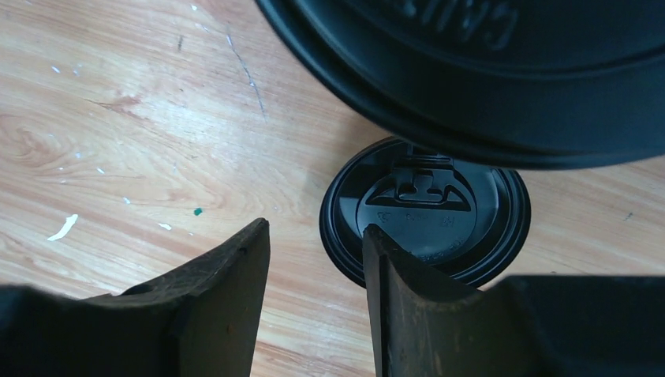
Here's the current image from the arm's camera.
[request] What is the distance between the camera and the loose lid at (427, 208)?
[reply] 0.163 meters.
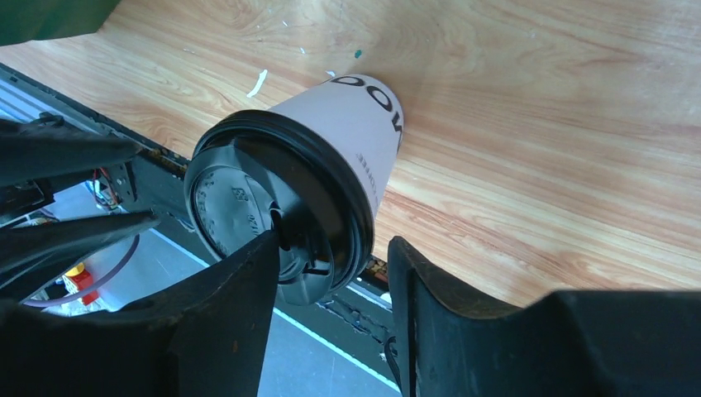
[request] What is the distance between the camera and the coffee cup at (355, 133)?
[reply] 0.154 meters.
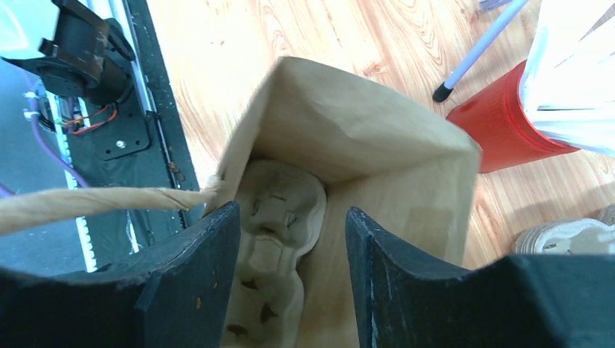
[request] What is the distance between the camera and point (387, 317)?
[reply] 0.074 meters.
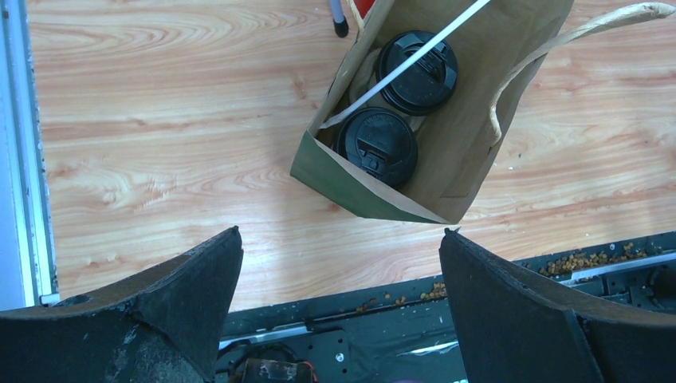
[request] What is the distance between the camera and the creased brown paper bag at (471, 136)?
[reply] 0.275 meters.
